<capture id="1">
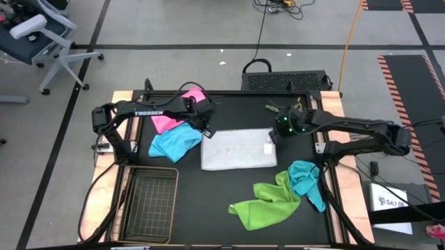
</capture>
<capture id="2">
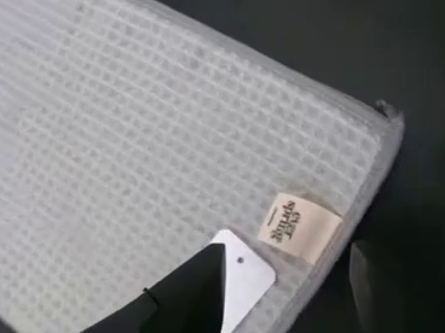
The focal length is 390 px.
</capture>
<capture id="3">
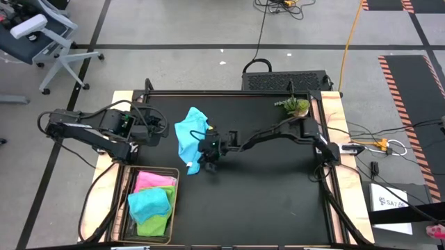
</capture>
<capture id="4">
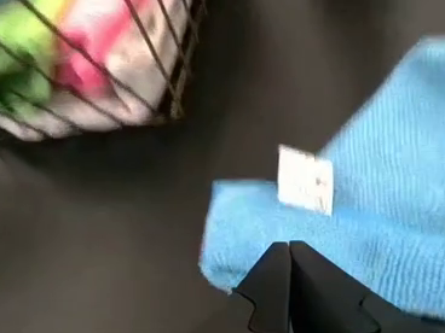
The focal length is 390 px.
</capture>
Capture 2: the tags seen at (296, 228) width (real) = 3.0 centimetres.
